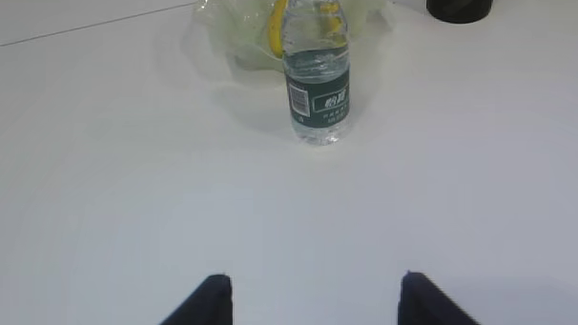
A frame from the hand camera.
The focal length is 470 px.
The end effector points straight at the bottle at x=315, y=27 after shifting 0.1in right and 2.2in up.
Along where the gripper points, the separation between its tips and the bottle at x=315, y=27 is 11.7in.
